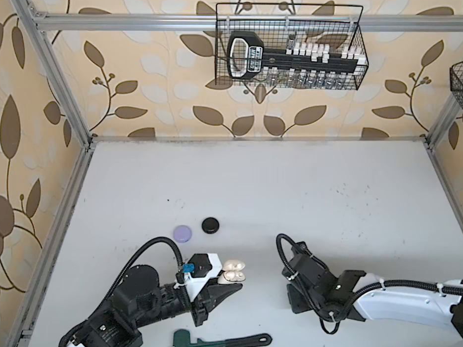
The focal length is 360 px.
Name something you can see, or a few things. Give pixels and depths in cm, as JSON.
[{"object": "purple earbud case", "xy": [182, 234], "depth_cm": 99.1}, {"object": "black round earbud case", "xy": [209, 225], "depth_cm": 100.3}]
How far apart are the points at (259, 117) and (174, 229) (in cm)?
46.3
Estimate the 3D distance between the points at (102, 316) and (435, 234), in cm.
86.9
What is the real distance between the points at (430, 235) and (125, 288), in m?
0.839
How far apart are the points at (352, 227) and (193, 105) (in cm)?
61.1
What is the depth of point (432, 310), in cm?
49.4
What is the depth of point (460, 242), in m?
0.981
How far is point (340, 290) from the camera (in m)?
0.649
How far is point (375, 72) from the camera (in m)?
1.064
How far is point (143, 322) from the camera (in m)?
0.613
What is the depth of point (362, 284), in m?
0.629
